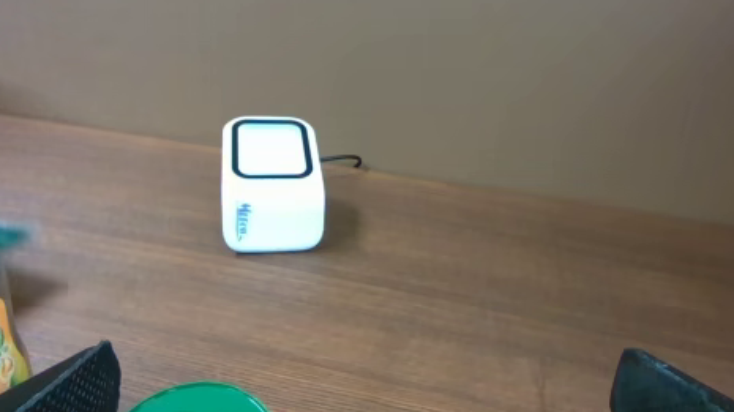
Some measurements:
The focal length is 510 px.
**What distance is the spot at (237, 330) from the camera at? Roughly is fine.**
It's 371 mm away.

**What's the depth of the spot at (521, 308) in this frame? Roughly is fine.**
Around 423 mm.

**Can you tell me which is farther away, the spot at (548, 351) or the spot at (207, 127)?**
It would be the spot at (207, 127).

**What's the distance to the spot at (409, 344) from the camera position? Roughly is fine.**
It's 373 mm away.

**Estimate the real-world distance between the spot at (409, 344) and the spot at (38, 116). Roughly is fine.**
About 625 mm apart.

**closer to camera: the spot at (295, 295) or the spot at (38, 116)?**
Pretty sure it's the spot at (295, 295).

